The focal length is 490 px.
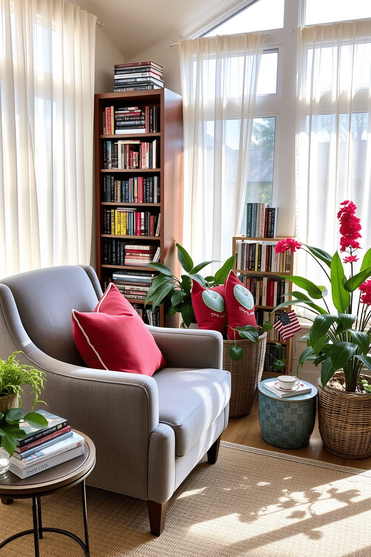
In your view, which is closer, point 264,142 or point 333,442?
point 333,442

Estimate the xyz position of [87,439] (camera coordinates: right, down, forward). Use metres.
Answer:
(-0.32, 0.52, 1.58)

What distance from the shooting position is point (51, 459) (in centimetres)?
140

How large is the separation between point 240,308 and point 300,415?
0.65m

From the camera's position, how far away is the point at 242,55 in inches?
130

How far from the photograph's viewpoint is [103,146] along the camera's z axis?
11.6 feet

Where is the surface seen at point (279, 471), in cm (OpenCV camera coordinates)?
(44, 91, 232)

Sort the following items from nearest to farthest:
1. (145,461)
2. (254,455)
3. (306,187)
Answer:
(145,461) → (254,455) → (306,187)

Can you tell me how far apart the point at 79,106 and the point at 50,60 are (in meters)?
0.36

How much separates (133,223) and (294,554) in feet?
7.70

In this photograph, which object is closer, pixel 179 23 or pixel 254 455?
pixel 254 455

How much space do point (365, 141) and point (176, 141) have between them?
1.26 meters

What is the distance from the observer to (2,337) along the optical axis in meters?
1.94

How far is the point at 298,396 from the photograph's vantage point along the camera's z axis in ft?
8.22

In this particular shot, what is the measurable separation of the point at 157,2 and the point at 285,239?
74.7 inches

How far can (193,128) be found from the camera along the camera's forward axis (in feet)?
11.5

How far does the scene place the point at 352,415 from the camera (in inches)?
95.8

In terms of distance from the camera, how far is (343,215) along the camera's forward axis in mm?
2402

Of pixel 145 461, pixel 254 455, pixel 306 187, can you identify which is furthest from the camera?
pixel 306 187

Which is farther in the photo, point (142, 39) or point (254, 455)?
point (142, 39)

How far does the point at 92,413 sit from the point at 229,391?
2.45 feet

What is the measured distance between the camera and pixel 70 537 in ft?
5.96

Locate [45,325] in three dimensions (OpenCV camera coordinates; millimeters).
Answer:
(-576, 193, 2023)
